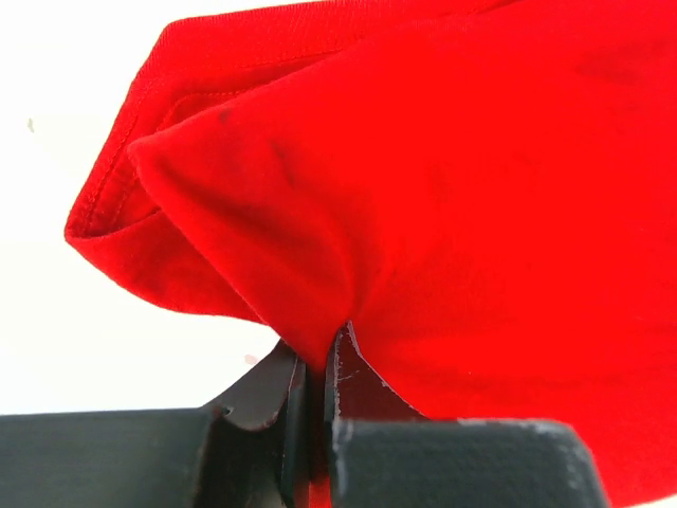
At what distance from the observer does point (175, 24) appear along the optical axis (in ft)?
0.42

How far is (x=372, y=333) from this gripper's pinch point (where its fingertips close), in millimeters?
20

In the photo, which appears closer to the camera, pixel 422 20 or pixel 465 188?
pixel 422 20

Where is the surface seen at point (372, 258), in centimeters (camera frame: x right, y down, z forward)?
(0.9, 0.0, 14.3)

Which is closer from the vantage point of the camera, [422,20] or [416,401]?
[422,20]

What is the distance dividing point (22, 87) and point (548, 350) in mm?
217

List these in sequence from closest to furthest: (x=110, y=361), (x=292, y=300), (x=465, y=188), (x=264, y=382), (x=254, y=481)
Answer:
(x=254, y=481), (x=264, y=382), (x=292, y=300), (x=465, y=188), (x=110, y=361)

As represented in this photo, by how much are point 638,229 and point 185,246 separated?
165 millimetres

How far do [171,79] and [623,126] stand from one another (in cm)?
15.3

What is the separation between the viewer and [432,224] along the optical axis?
0.489ft

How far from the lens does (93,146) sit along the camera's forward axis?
5.82 inches

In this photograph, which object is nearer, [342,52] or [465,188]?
[342,52]

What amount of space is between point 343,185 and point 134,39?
0.09 meters

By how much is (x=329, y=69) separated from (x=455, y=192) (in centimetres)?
6.0

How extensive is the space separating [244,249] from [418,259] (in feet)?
0.21

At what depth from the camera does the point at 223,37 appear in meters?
0.13

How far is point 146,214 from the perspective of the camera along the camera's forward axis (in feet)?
0.44

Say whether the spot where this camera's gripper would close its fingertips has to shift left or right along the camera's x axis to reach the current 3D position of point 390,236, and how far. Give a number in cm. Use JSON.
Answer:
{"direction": "right", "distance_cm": 2.4}

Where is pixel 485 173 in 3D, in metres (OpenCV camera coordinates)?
(0.050, -0.030, 0.146)

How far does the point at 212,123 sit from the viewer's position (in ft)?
0.41

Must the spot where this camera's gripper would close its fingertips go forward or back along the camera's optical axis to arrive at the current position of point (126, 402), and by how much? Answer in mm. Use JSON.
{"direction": "forward", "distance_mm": 42}

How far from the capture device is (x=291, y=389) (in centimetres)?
8.3

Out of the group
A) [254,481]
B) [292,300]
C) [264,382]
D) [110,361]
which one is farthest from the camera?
[110,361]

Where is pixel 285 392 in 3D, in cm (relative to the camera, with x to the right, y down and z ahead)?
(-1.2, 2.7, 8.2)

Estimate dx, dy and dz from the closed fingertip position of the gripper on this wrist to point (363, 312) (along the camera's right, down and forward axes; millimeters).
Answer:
(15, -4, 2)

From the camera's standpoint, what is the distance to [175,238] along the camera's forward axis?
0.441 ft

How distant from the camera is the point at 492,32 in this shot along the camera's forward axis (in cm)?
12.7
